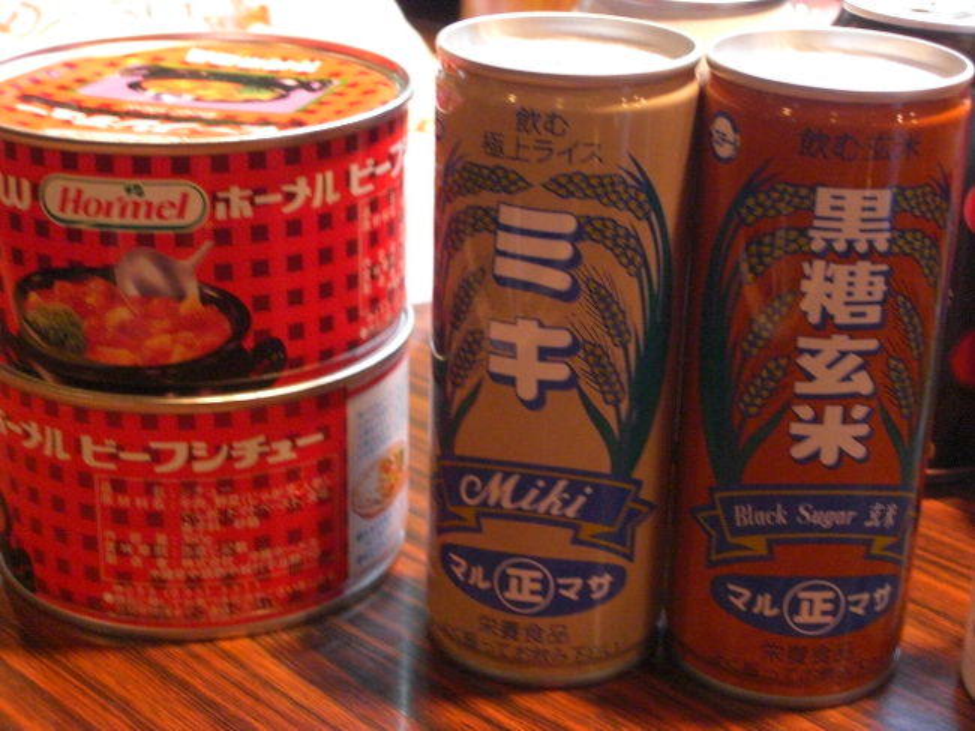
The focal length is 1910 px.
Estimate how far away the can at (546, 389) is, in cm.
40.6
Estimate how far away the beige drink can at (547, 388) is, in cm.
40.6
